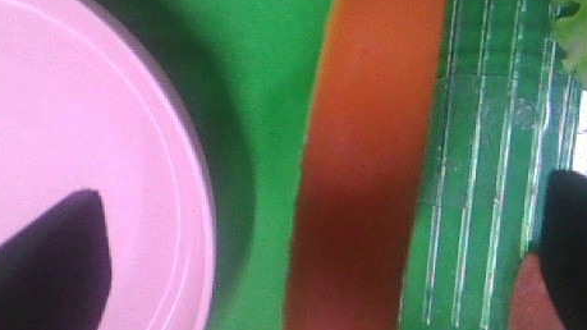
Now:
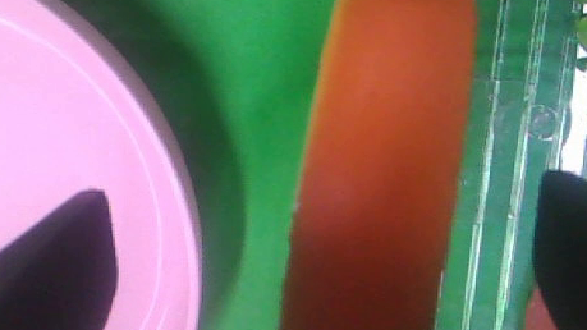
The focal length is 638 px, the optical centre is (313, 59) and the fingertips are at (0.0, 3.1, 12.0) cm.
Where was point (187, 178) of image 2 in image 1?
[204, 163]
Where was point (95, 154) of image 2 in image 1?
[119, 139]
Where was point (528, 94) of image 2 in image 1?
[511, 88]
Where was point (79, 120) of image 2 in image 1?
[106, 109]
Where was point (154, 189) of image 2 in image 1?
[173, 173]
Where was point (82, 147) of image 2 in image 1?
[107, 134]
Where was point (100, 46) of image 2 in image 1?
[129, 38]
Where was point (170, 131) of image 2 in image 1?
[190, 118]
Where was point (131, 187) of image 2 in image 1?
[151, 170]
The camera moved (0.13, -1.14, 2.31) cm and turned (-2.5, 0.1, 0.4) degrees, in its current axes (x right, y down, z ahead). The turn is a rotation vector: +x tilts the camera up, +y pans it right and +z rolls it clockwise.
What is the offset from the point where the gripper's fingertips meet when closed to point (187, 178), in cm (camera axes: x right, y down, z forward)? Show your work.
In image 1: (204, 163)
Lens distortion: small
Without the rotation = (204, 163) rotated by (2.5, -0.1, -0.4) degrees = (204, 135)
Shift in y = 135 − 178 = -43 px
Pixels from centre = 135 − 59 = 76 px
Depth = (focal length × move down − pixels from centre × move ahead) / shift = (638 × (-1.14) − 76 × 2.31) / (-43) = (-727.32 − 175.56) / (-43) = -902.88 / (-43) = 21.0 cm
Right of the camera = (x − centre x) × depth / focal length = (187 − 313) × 21.0 / 638 = -4.1 cm
Down from the camera = (y − centre y) × depth / focal length = (178 − 59) × 21.0 / 638 = 3.9 cm
From the fingertips = (right, down, depth) − fingertips = (-4.1, 3.9, 21.0) − (0.0, 3.1, 12.0) = (-4.1, 0.8, 9.0) cm
Between the fingers? no
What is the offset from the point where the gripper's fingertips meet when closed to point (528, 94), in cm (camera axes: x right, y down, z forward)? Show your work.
In image 1: (511, 88)
Lens distortion: small
Without the rotation = (511, 88) rotated by (2.5, -0.1, -0.4) degrees = (510, 59)
Shift in y = 59 − 94 = -35 px
Pixels from centre = 59 − 59 = 0 px
Depth = (focal length × move down − pixels from centre × move ahead) / shift = (638 × (-1.14) − 0 × 2.31) / (-35) = (-727.32 − 0) / (-35) = -727.32 / (-35) = 20.8 cm
Right of the camera = (x − centre x) × depth / focal length = (528 − 313) × 20.8 / 638 = 7.0 cm
Down from the camera = (y − centre y) × depth / focal length = (94 − 59) × 20.8 / 638 = 1.1 cm
From the fingertips = (right, down, depth) − fingertips = (7.0, 1.1, 20.8) − (0.0, 3.1, 12.0) = (7.0, -2.0, 8.8) cm
Between the fingers? no
